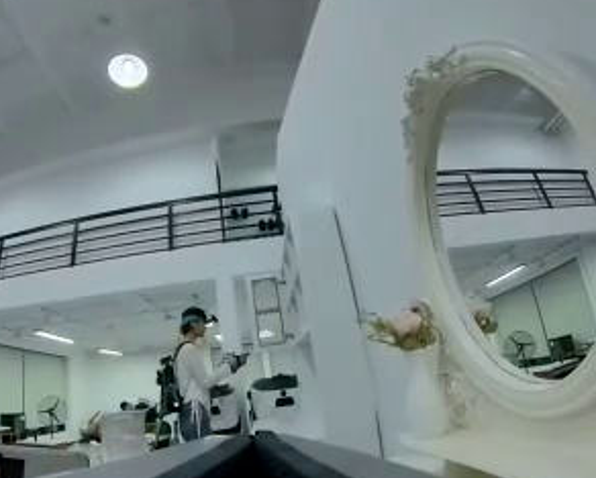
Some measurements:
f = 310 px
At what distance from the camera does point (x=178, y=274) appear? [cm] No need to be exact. Roughly 352cm from the viewpoint.
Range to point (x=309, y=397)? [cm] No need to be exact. It's roughly 180cm from the lens.
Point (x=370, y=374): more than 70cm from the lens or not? yes
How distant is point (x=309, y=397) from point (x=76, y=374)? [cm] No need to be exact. Straight line: 556cm.
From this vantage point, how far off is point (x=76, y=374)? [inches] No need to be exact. 188in.
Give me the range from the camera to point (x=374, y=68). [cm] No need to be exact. Maybe 100cm.
